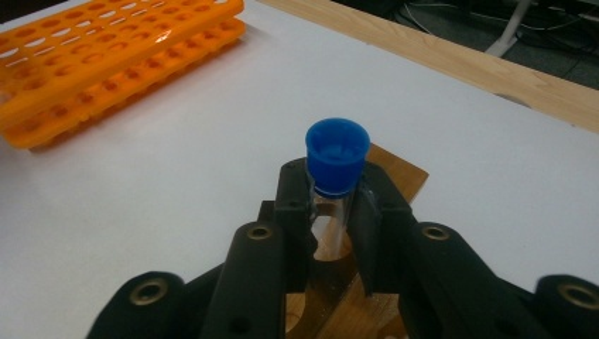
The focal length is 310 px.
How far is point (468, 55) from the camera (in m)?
0.35
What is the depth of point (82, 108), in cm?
25.5
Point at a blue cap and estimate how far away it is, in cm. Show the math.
Position in the image: (338, 140)
Edges: (337, 119), (337, 197)
Size in pixels = 197 - 119 = 78 px
Physical size ≈ 1.9 cm
Depth = focal length × physical size / size in pixels = 310 × 1.9 / 78 = 7.6 cm
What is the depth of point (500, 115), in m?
0.26
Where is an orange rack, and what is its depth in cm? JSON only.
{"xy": [84, 58], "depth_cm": 25.4}
